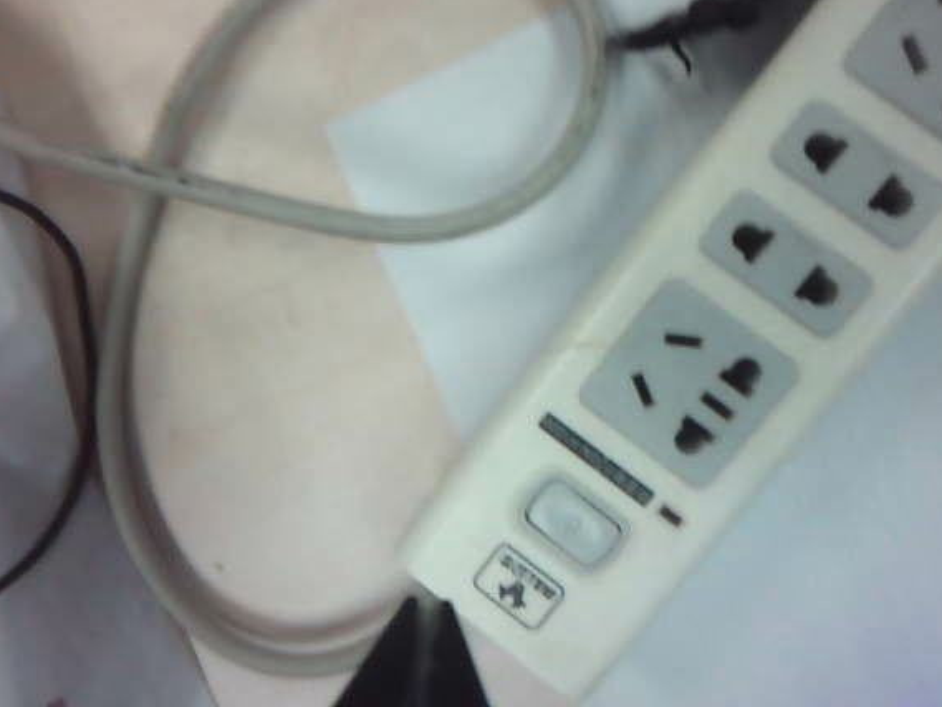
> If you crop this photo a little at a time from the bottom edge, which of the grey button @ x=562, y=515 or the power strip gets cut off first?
the grey button
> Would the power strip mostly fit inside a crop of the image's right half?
yes
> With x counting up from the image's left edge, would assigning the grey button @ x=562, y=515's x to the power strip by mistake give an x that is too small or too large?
too small
